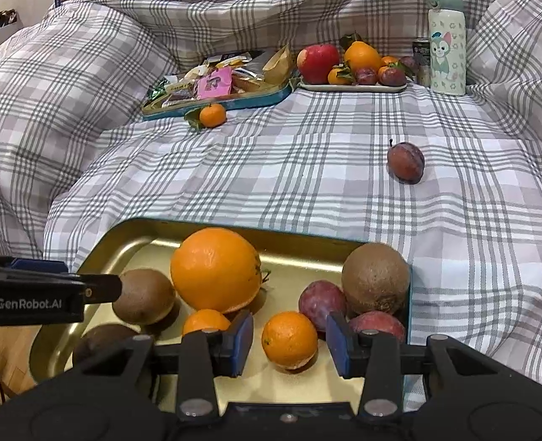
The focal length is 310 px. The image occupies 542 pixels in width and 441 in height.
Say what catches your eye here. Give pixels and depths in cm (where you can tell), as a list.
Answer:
- cartoon-cat bottle (447, 49): 39.8 cm
- grey plaid cloth (291, 167): 36.0 cm
- small orange mandarin (290, 339): 19.8 cm
- leaf (194, 117): 49.8 cm
- stem (391, 142)

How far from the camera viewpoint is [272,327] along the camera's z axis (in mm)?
207

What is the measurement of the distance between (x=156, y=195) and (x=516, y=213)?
0.415 meters

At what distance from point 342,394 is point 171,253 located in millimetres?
223

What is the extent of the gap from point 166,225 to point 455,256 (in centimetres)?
28.3

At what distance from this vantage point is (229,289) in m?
0.229

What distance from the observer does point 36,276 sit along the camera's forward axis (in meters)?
0.113

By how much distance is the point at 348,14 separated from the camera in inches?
19.28

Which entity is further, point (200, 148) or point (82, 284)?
point (200, 148)

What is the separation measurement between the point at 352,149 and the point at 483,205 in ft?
0.553

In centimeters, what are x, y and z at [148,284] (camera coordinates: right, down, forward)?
(-10.3, 5.2, 24.6)

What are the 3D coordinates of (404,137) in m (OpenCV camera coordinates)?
(0.165, -0.106, 0.361)

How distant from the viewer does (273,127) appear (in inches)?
17.57

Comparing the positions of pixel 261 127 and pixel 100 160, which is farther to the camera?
pixel 100 160

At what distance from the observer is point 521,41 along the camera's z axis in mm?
273

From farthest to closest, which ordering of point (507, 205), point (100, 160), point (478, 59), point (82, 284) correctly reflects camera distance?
point (100, 160) → point (478, 59) → point (507, 205) → point (82, 284)

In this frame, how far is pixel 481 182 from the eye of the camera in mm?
280

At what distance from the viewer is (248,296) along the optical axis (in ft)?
0.786
